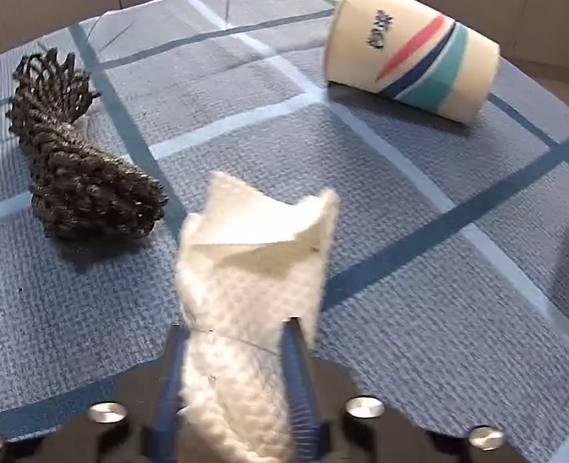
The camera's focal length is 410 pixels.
Determine the distance from the spot at pixel x=549, y=225 to the spot at pixel x=181, y=112. Use mm. A rough figure will do.
approximately 199mm

Which one is more distant from the lens: the spot at pixel x=299, y=220 or the spot at pixel x=161, y=16?
the spot at pixel x=161, y=16

Is the spot at pixel x=448, y=273 further away from the camera than the spot at pixel x=378, y=95?
no

Is the spot at pixel x=549, y=225 located more distant from the camera compared to the spot at pixel x=181, y=112?
no

I need the actual distance from the spot at pixel x=161, y=16 to the spot at pixel x=201, y=197, not the on-screen one. Use mm. A rough figure will do.
approximately 211mm

